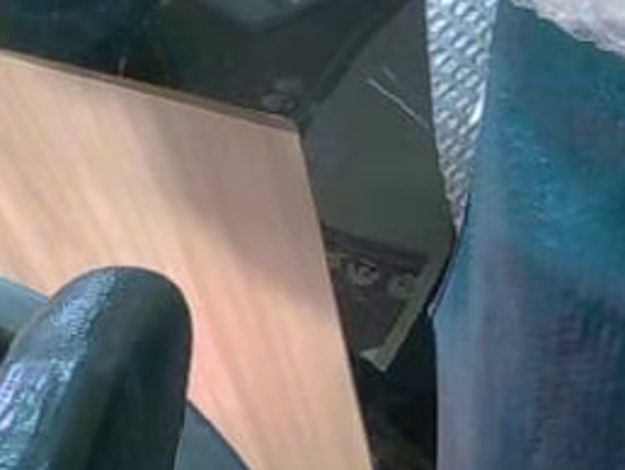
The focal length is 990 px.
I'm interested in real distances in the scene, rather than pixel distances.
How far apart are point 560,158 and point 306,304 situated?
348 mm

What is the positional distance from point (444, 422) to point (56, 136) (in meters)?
0.31

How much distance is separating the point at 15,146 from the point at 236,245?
175 mm

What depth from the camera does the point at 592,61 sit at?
0.702 ft

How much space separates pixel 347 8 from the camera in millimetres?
378

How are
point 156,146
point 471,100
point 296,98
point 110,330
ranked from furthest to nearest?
point 156,146 > point 296,98 > point 471,100 > point 110,330

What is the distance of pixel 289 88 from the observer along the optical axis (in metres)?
0.44

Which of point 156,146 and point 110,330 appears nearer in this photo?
point 110,330

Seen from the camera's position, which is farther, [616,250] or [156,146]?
[156,146]

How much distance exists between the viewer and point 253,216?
1.789 feet

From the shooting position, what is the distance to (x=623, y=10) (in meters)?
0.18

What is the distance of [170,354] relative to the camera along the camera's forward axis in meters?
0.10

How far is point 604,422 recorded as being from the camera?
0.28 metres

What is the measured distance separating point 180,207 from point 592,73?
39.3 centimetres

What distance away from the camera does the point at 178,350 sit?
98mm

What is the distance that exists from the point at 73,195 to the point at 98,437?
596 millimetres

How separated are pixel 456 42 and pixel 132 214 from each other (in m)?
0.35

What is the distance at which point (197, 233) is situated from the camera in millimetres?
592

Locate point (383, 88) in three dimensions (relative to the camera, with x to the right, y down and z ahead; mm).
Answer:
(29, -60, 402)

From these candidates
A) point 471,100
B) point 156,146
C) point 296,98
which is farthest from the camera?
point 156,146

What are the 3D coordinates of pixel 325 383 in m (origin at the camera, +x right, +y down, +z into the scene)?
(0.009, 0.099, 0.647)

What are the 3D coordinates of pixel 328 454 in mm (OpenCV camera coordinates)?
(11, 162, 724)
